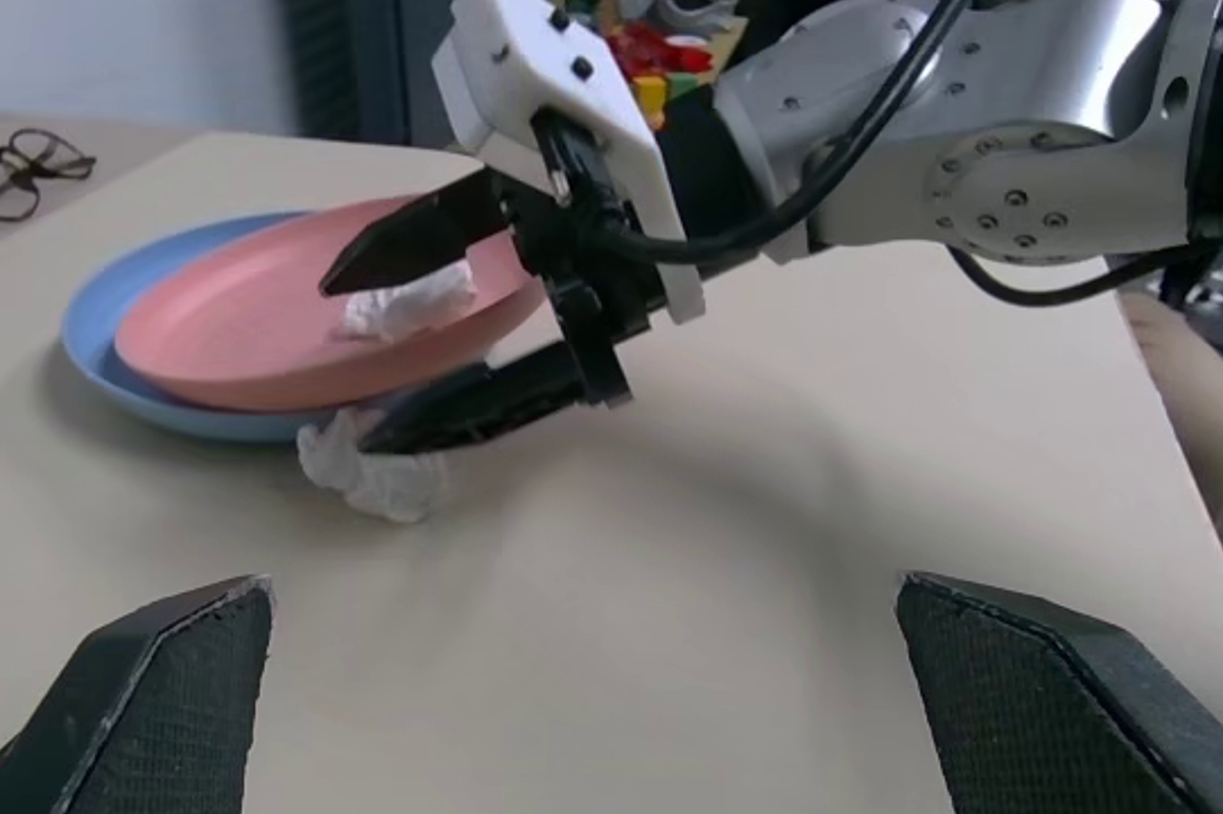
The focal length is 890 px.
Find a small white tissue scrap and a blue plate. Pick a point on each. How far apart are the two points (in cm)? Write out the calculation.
Small white tissue scrap: pixel (399, 489), depth ≈ 30.5 cm
Blue plate: pixel (102, 304), depth ≈ 40.0 cm
Difference in the image plane ≈ 17.1 cm
Depth difference = 40.0 − 30.5 = 9.5 cm
Total distance = √(difference in the image plane² + depth difference²) = √(17.1² + 9.5²) = 19.6 cm
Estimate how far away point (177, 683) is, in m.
0.077
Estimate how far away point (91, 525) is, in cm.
31.2
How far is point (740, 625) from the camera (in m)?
0.273
